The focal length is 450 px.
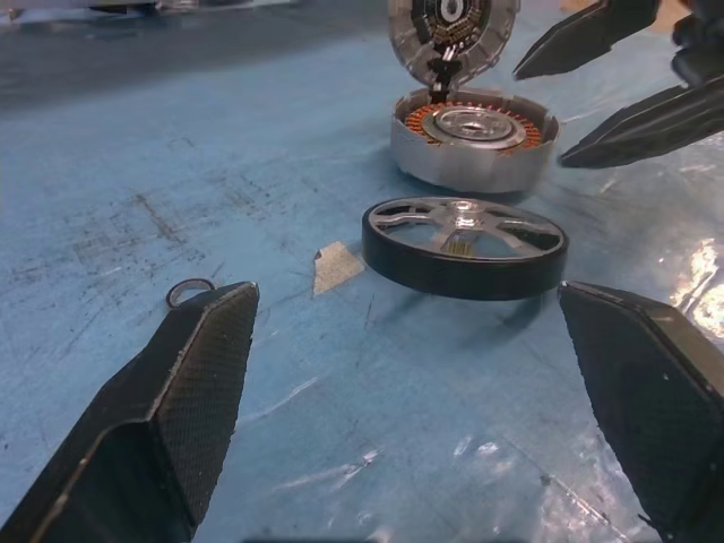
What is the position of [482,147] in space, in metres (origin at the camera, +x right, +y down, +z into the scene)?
(0.061, -0.065, 0.227)

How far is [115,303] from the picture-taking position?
7.23 inches

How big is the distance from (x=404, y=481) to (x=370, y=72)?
0.366 meters

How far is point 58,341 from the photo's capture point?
0.168 meters

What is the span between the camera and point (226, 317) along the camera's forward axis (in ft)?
0.284

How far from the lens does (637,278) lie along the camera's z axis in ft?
0.658

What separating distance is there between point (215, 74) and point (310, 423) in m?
0.360

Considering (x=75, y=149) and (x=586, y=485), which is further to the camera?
(x=75, y=149)

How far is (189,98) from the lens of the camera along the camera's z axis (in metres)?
0.353

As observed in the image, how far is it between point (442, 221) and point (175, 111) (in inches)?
10.02

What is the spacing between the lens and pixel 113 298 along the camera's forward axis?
0.186 metres

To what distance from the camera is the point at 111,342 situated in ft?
0.552

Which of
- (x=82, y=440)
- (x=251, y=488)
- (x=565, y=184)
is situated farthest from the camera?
(x=565, y=184)

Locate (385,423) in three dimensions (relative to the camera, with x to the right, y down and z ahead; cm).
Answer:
(0.7, 4.9, 14.5)

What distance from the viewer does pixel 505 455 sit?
0.449 ft

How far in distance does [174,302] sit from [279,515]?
3.88 inches

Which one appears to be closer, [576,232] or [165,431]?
[165,431]

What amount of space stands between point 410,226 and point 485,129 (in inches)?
3.77

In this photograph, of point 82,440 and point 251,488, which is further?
point 251,488

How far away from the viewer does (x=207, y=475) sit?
7.5 centimetres

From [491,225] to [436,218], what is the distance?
2.2 centimetres

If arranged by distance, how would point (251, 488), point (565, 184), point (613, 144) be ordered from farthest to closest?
point (565, 184) > point (613, 144) > point (251, 488)

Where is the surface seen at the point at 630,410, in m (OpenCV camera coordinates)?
(0.046, 0.023, 0.075)
